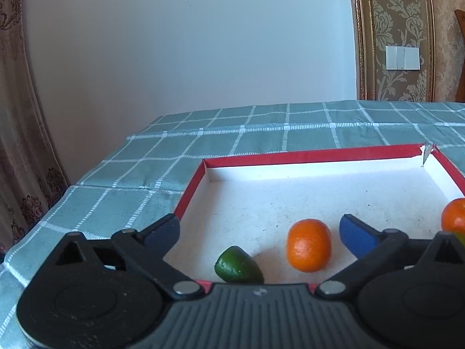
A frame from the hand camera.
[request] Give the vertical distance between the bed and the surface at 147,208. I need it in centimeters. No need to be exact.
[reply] 0
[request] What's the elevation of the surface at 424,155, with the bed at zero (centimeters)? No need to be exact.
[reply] 2
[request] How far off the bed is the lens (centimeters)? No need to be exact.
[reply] 18
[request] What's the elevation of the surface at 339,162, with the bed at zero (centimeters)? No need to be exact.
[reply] 2
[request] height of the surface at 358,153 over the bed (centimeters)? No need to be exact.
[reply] 3
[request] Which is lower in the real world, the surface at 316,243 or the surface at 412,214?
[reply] surface at 412,214
